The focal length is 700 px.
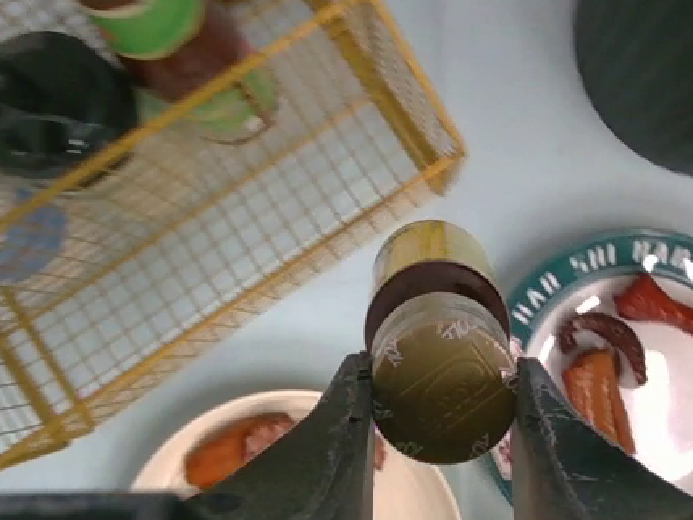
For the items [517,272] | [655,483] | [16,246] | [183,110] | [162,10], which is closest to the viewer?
[655,483]

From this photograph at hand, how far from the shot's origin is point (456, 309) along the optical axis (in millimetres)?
131

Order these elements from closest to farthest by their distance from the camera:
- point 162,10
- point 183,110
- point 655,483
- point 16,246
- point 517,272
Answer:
point 655,483
point 162,10
point 183,110
point 16,246
point 517,272

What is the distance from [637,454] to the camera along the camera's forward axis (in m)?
0.400

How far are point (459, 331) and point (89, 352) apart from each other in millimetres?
367

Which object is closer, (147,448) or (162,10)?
(162,10)

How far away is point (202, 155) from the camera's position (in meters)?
0.434

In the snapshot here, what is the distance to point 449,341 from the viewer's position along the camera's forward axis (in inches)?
4.87

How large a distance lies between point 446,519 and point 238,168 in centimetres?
34.9

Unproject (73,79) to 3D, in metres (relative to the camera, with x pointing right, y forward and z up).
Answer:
(-0.107, 0.303, 0.072)

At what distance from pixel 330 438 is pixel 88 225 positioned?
1.040 ft

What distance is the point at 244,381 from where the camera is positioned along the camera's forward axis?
43.4 cm

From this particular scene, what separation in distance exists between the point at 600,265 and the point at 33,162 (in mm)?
298

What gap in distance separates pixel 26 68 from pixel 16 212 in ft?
0.195

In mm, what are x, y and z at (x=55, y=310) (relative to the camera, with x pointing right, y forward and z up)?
(-170, 447, -31)

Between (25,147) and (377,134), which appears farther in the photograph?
(377,134)

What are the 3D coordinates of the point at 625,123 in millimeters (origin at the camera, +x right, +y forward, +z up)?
(167, 397, 82)

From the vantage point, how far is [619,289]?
1.334 feet

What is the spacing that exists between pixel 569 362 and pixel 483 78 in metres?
0.186

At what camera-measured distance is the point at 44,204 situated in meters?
0.296

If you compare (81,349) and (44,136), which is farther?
(81,349)

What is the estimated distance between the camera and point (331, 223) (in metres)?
0.437

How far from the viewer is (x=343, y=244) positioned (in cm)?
42.9
